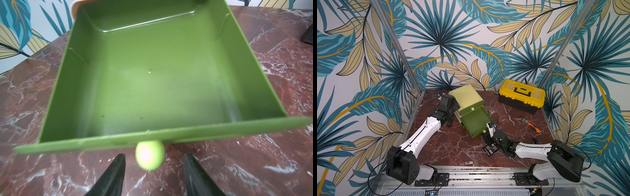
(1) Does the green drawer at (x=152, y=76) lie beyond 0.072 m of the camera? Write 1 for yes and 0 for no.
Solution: 1
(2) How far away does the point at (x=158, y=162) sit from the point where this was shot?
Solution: Somewhere near 0.081 m.
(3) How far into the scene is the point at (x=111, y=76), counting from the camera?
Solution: I'd say 0.161 m.
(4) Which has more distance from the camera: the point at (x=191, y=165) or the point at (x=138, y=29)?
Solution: Probably the point at (x=138, y=29).
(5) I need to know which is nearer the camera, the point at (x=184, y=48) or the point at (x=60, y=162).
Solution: The point at (x=184, y=48) is in front.
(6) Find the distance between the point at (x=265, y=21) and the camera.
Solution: Its depth is about 0.295 m.
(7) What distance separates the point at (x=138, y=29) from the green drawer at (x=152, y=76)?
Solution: I'd say 0.093 m.
